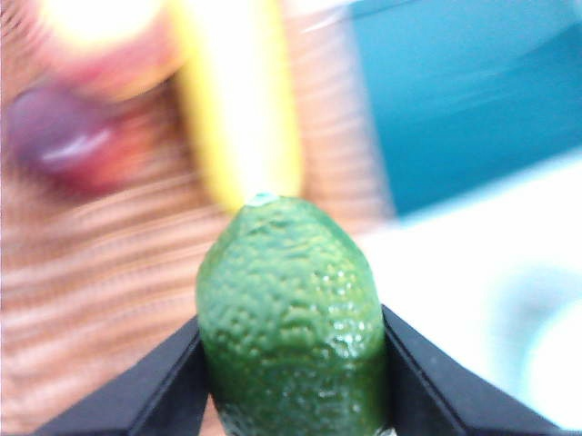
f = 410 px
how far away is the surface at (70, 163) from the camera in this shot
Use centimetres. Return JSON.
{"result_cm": 21.8}

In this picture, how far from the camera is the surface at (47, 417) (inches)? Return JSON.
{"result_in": 8.8}

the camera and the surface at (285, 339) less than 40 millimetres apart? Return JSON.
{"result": false}

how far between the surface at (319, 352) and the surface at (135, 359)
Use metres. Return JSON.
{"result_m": 0.186}

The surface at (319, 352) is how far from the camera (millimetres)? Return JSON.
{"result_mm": 86}

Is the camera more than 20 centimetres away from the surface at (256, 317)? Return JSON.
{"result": false}

